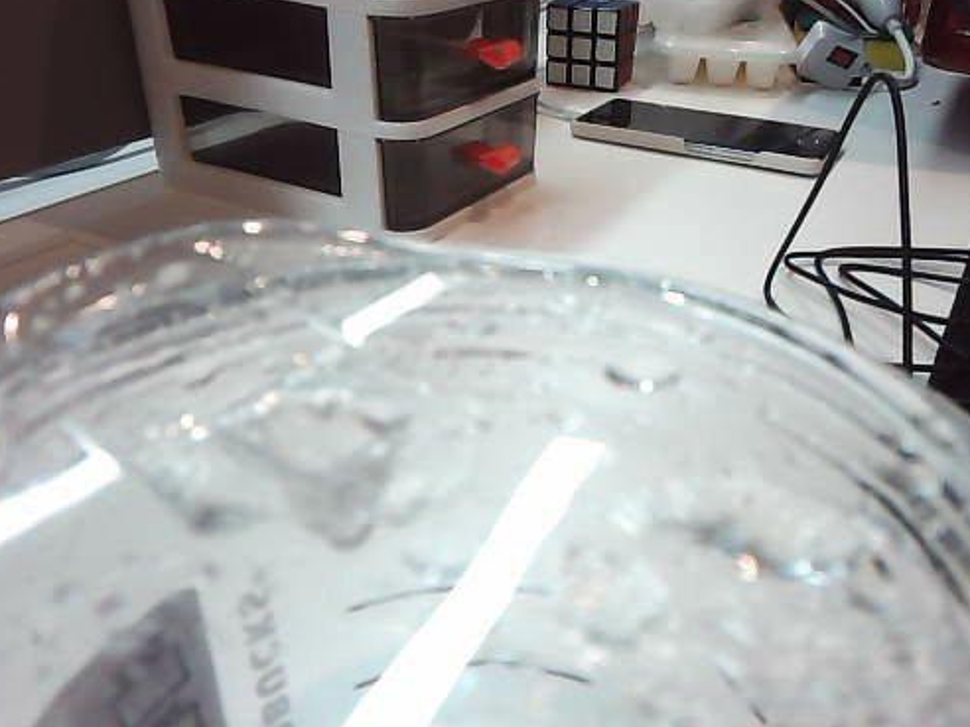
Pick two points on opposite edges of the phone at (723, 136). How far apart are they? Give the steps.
Physical size ≈ 16.0 cm
Endpoints: (581, 115), (827, 153)
Size in pixels = √((827 − 581)² + (153 − 115)²) = 249 px
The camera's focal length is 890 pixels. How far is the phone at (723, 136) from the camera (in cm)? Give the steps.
Distance = focal length × physical size / size in pixels = 890 × 16.0 / 249 = 57.2 cm
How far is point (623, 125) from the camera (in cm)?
57.7
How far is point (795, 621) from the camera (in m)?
0.230
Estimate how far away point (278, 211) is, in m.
0.436
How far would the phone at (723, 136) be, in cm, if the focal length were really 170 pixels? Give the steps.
Distance = focal length × physical size / size in pixels = 170 × 16.0 / 249 = 10.9 cm
